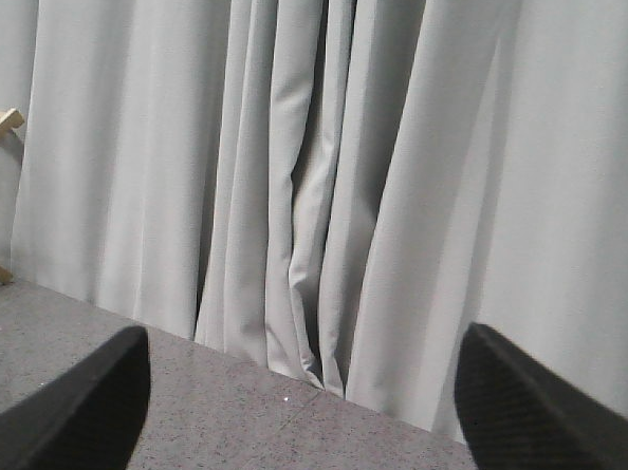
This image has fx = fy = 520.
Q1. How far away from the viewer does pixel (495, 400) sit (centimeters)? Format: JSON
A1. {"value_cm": 9.7}

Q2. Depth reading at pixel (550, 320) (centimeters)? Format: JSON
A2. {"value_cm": 52.7}

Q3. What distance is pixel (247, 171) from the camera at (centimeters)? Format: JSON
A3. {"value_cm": 63.7}

